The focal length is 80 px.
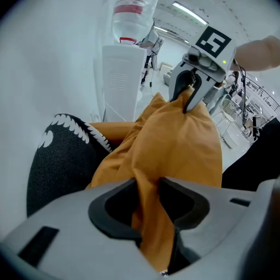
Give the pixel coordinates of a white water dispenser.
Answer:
[125, 71]

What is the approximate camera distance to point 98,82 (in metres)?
0.607

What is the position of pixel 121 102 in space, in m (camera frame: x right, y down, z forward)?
(-0.166, -0.334, 0.684)

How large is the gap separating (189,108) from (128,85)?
1.890 ft

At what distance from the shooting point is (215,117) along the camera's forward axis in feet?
6.204

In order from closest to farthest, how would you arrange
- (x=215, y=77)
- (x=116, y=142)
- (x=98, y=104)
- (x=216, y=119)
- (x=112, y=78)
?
(x=215, y=77), (x=116, y=142), (x=112, y=78), (x=98, y=104), (x=216, y=119)

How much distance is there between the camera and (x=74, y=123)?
8.58 inches

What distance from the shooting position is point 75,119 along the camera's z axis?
0.225 metres

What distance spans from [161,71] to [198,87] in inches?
198.63

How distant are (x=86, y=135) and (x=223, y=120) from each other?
3.340 meters

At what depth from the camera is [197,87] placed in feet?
0.428

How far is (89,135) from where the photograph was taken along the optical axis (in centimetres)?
28.1

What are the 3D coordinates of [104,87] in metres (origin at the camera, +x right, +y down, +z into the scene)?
(-0.298, -0.430, 0.587)

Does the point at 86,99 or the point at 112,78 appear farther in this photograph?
the point at 112,78

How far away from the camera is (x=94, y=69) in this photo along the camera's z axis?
1.572 ft

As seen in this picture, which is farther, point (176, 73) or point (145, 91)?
point (145, 91)

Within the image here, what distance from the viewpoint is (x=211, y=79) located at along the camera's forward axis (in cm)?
10.8

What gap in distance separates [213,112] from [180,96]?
9.115 feet
